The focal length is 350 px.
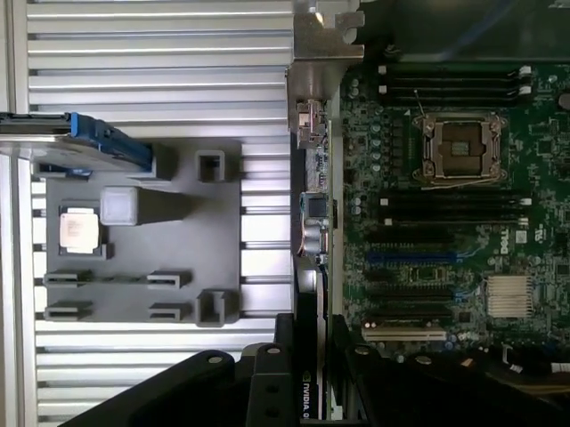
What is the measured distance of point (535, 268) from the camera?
37.6 centimetres

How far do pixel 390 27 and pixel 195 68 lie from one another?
21.2 cm

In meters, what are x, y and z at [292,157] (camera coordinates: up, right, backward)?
(0.063, 0.007, -0.376)

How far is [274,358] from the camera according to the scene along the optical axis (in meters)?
0.109

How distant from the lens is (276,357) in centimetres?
11.0

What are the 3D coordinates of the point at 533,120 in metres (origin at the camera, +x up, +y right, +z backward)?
(0.103, 0.263, -0.370)

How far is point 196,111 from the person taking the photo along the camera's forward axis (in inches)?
15.52

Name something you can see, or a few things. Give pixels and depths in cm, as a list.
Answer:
- large green motherboard (445, 223): 37.3 cm
- gpu (309, 351): 14.4 cm

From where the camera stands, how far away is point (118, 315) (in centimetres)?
39.3

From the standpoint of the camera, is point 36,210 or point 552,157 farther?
point 36,210

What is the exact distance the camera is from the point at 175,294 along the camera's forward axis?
15.44 inches

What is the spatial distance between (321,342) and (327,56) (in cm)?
11.1

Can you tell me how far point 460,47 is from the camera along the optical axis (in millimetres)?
342

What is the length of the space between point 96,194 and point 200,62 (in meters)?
0.188

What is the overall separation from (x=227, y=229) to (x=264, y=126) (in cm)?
12.1

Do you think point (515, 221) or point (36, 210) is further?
point (36, 210)

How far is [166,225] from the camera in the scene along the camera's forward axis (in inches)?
15.37
